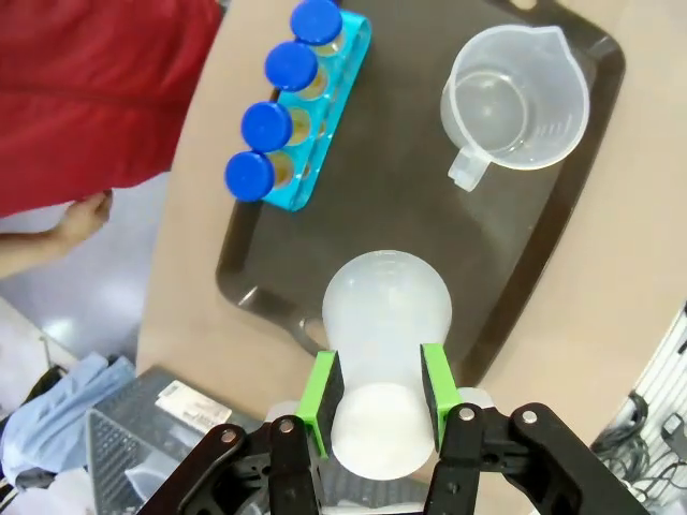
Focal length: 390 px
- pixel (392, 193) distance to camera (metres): 0.353
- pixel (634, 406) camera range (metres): 0.516
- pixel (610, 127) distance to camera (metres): 0.304
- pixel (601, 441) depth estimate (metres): 0.537
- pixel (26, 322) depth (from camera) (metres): 1.739
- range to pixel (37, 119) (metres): 0.282
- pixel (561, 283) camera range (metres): 0.354
